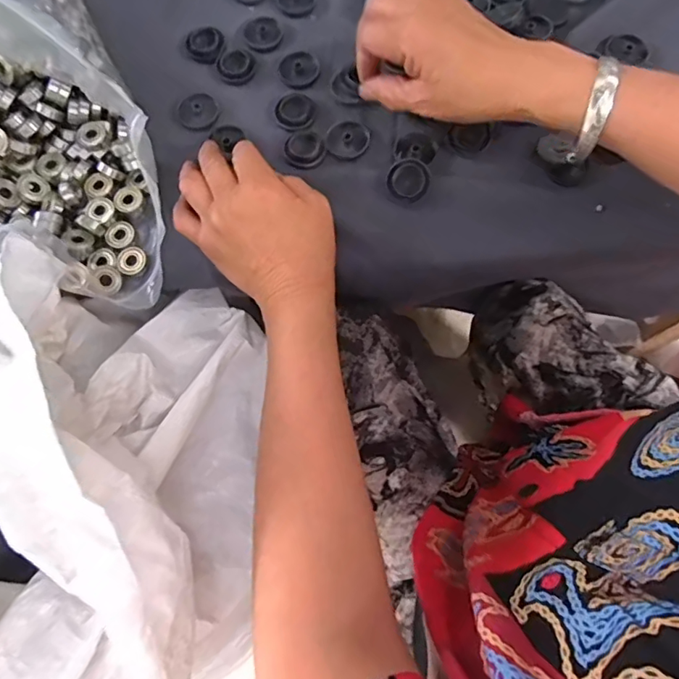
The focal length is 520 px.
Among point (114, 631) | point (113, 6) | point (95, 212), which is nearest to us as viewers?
point (114, 631)

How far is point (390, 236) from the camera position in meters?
0.380

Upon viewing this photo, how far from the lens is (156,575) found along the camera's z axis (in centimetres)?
27.6

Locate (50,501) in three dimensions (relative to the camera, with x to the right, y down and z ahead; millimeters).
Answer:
(-134, 75, 240)

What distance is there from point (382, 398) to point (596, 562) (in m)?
0.180

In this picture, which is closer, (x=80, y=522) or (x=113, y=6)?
(x=80, y=522)

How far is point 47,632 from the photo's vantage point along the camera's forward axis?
27.7 centimetres

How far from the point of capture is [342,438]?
30.6cm

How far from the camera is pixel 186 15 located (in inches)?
17.93

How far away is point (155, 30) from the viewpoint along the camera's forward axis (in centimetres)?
44.8

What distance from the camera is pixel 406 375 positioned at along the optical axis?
0.410 meters

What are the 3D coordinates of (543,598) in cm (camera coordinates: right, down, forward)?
(10.2, 13.0, 26.0)

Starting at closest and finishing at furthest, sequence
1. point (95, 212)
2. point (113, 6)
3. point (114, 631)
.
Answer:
point (114, 631) < point (95, 212) < point (113, 6)

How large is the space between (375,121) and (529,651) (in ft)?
1.184

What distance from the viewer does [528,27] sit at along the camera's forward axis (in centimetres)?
41.7

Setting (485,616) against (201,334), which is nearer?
(485,616)

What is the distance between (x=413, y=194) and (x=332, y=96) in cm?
11.2

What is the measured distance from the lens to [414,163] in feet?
1.268

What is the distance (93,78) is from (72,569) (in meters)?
0.344

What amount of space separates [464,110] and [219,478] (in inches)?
11.99

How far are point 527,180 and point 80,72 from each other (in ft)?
1.124

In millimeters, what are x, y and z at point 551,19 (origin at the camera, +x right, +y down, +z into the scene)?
(172, -260, 420)
